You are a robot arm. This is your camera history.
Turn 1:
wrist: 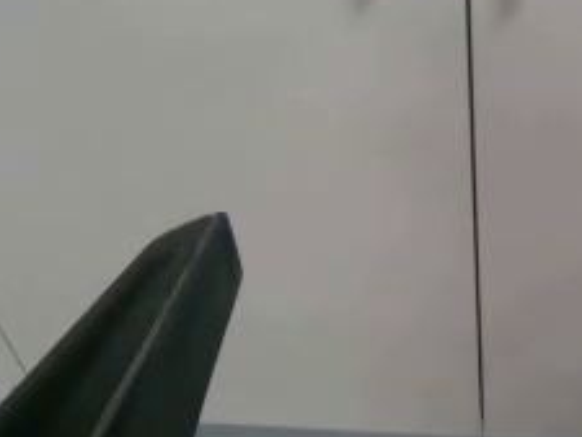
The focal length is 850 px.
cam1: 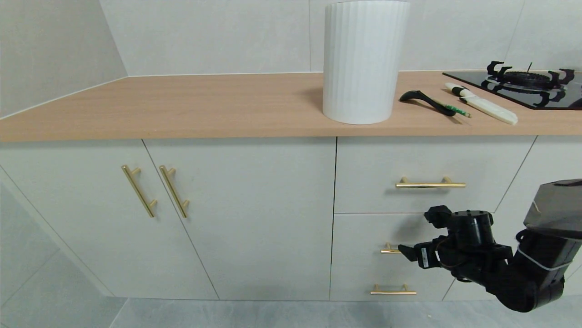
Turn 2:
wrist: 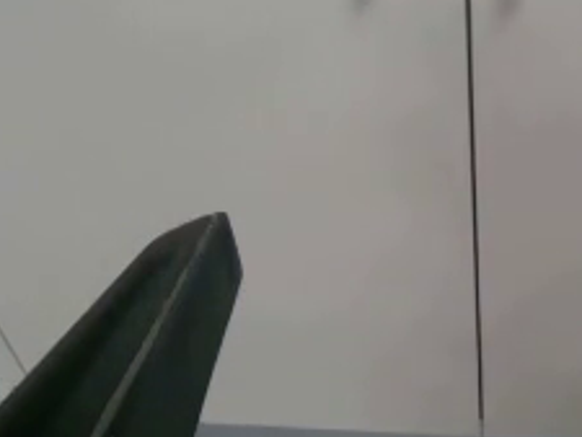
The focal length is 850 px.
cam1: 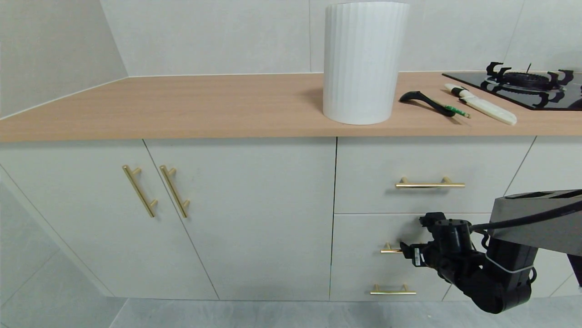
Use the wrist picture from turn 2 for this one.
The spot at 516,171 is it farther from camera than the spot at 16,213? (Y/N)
N
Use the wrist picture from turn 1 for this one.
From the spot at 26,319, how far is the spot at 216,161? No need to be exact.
Approximately 0.25 m
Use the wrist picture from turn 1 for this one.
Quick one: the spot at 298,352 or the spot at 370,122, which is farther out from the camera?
The spot at 298,352
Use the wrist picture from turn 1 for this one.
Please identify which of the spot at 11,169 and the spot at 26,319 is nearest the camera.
The spot at 11,169
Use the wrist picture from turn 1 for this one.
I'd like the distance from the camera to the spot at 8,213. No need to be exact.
Approximately 0.65 m
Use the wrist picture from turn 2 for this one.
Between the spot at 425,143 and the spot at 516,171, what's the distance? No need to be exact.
Approximately 0.06 m
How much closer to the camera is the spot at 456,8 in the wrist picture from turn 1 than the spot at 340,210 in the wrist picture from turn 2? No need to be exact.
0.12 m
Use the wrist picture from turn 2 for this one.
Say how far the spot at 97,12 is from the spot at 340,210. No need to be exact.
Approximately 0.19 m
